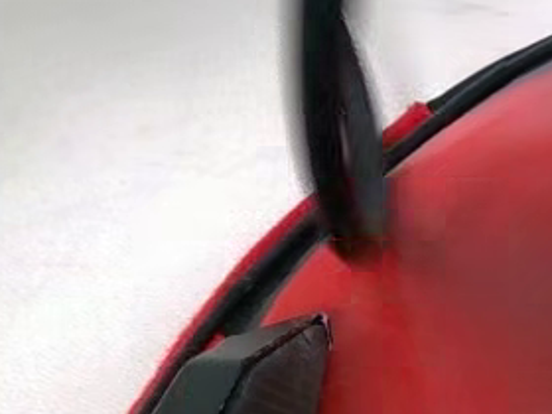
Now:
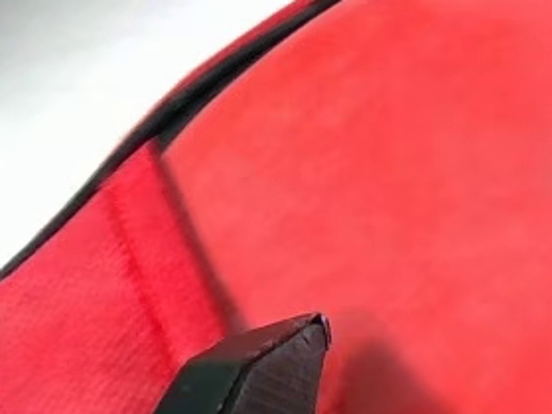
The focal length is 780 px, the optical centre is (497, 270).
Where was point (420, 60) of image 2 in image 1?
out of view
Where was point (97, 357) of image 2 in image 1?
out of view
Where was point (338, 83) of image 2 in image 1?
[467, 197]
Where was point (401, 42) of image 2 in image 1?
[534, 140]
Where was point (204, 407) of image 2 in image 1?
on the gripper
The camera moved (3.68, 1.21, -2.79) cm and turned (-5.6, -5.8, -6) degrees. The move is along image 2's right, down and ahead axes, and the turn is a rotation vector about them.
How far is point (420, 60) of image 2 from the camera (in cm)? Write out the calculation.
Match in image 1: out of view, so can't triangulate
Depth by eye ≈ 13.7 cm
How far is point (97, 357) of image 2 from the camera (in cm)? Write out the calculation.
Match in image 1: out of view, so can't triangulate
Depth by eye ≈ 11.6 cm
